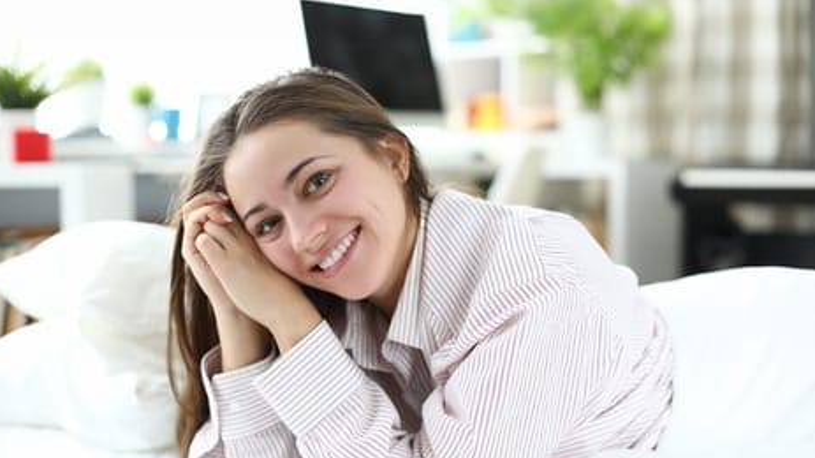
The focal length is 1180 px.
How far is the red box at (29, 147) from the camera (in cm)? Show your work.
Edge pixels: (12, 145), (51, 145)
Physical size ≈ 7.8 cm
Size in the image = 51 - 12 = 39 px
Distance = focal length * physical size / size in the image = 1180 * 7.8 / 39 = 236.0 cm
